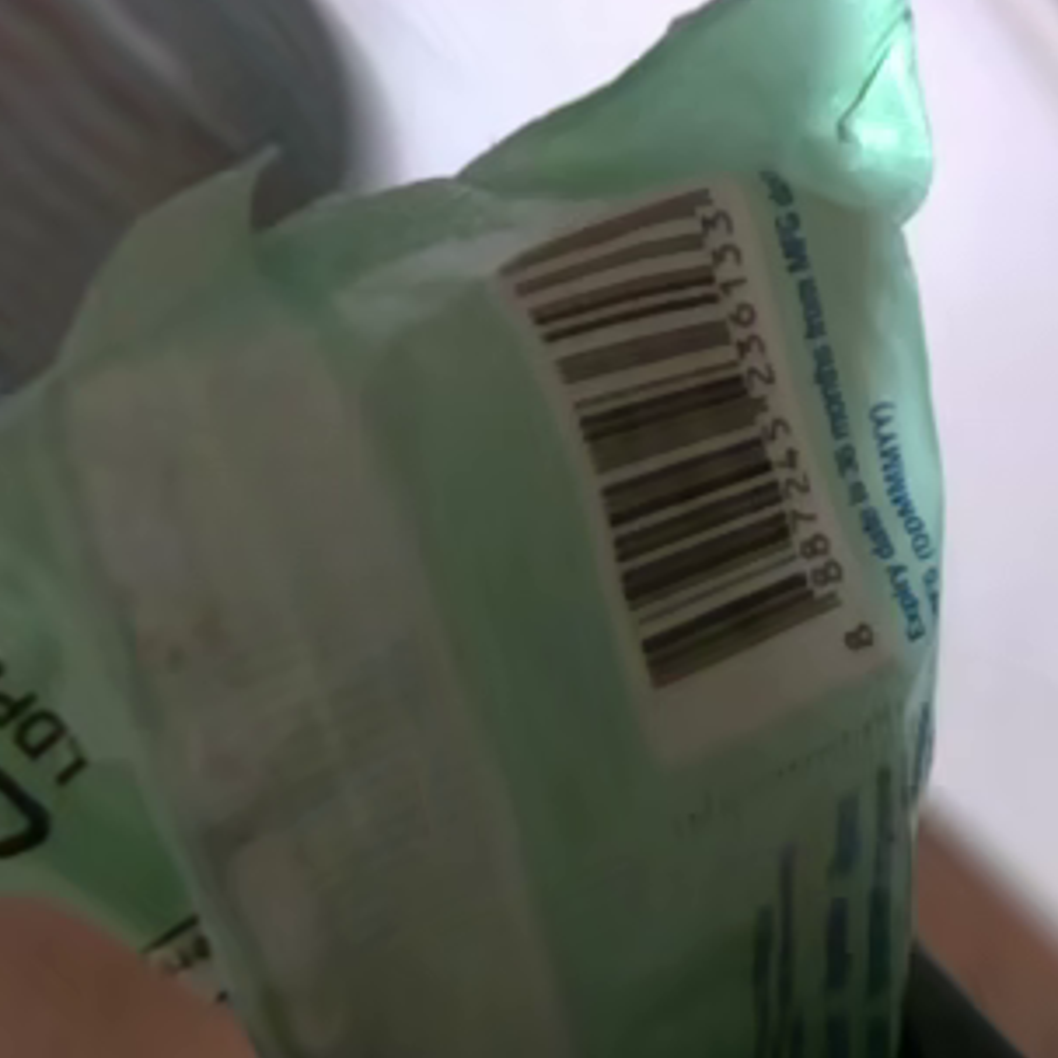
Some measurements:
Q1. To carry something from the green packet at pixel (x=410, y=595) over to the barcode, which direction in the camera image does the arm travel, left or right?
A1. Right.

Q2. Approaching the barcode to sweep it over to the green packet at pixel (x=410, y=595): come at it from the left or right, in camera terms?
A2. Right.

